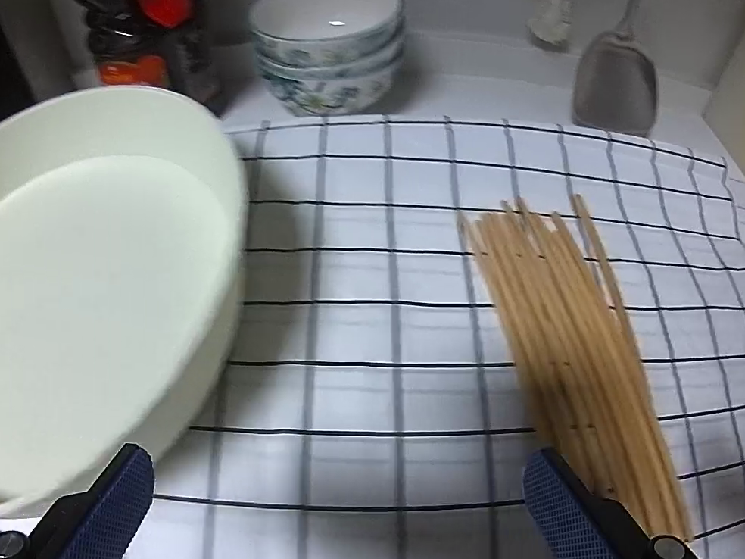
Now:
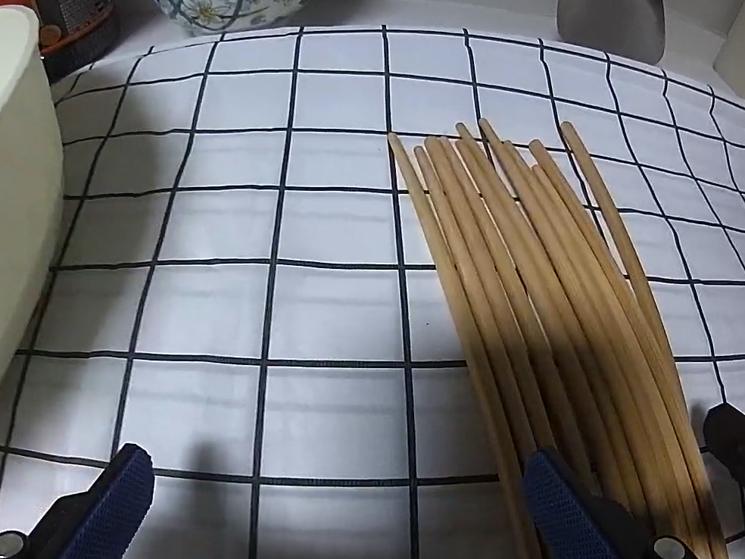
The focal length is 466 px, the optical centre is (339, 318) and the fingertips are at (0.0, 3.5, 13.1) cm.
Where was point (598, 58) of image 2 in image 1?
[602, 138]
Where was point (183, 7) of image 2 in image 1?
[296, 97]
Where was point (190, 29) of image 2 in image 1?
[296, 110]
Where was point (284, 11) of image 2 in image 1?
[371, 101]
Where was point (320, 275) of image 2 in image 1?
[418, 311]
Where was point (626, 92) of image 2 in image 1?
[622, 163]
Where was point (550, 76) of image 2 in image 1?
[566, 156]
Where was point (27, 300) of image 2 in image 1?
[214, 325]
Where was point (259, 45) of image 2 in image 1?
[356, 131]
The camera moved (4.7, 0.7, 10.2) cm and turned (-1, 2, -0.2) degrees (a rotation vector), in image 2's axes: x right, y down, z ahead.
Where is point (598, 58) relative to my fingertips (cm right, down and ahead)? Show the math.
In image 1: (602, 138)
Lens distortion: too large to triangulate
Depth by eye ≈ 22.1 cm
Right of the camera ≈ 15.9 cm
Down from the camera ≈ -16.0 cm
From the fingertips = (right, down, depth) - fingertips = (15.9, -16.0, 22.1) - (0.0, 3.5, 13.1) = (15.9, -19.5, 9.0) cm
Would closing now pinch that exact spot? no
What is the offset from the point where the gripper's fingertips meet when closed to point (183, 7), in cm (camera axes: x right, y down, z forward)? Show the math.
In image 1: (296, 97)
Lens distortion: too large to triangulate
Depth by eye ≈ 21.2 cm
Right of the camera ≈ -8.9 cm
Down from the camera ≈ -17.8 cm
From the fingertips = (right, down, depth) - fingertips = (-8.9, -17.8, 21.2) - (0.0, 3.5, 13.1) = (-8.9, -21.3, 8.1) cm
Would closing now pinch that exact spot? no
